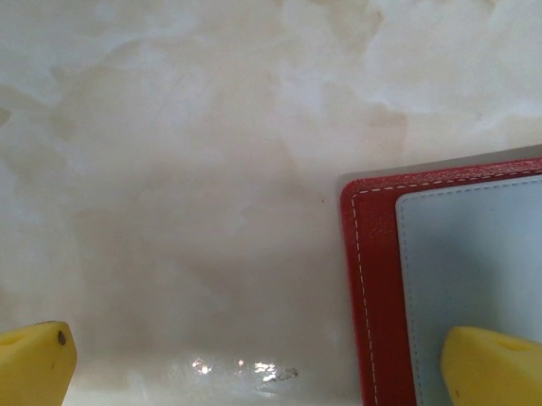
* **the spot at pixel (481, 149) camera range:** 9.7 cm
* **depth of the spot at pixel (330, 208):** 9.9 cm
* **depth of the spot at pixel (96, 84):** 9.8 cm
* **depth at the spot at pixel (434, 227):** 9.6 cm
